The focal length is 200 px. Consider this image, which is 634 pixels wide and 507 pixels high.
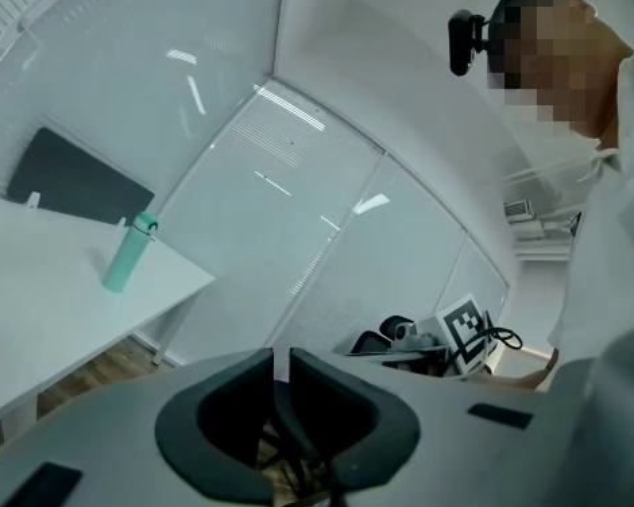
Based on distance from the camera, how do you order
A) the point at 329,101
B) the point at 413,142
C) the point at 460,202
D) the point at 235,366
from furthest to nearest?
the point at 460,202 > the point at 413,142 > the point at 329,101 > the point at 235,366

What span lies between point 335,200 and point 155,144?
4.051 ft

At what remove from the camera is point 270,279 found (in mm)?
1396

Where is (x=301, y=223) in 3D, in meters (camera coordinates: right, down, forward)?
(-0.110, -0.220, 1.459)

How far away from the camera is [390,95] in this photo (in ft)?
5.498

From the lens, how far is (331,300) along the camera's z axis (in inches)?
60.13

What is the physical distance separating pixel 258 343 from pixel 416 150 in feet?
7.156

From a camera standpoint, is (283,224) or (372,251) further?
(372,251)

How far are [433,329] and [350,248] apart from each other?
1369mm

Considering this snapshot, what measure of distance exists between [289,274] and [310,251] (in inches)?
9.00

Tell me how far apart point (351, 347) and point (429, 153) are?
195.2 centimetres

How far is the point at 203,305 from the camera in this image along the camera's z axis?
4.119ft

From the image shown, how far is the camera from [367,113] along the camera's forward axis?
163.6 centimetres

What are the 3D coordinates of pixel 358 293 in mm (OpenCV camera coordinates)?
(325, 310, 1592)

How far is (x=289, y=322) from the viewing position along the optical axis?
56.47 inches

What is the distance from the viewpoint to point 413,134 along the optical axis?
69.78 inches

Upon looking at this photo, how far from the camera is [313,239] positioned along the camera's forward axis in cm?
148.6

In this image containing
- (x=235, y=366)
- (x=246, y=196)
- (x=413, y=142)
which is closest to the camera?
(x=235, y=366)

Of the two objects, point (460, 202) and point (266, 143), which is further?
point (460, 202)

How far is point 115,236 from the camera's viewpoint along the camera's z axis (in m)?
0.648

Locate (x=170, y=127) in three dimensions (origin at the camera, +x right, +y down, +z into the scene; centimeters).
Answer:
(-74.9, -67.9, 79.9)

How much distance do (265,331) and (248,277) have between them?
415mm

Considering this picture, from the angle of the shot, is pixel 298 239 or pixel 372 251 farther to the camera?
pixel 372 251
